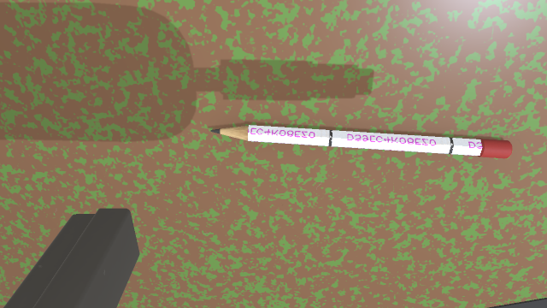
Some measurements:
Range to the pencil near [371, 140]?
19.4 cm
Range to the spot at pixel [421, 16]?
17.3 cm
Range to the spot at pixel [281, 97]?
19.6 cm
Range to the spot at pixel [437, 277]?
24.5 cm
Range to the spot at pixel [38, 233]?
25.0 cm
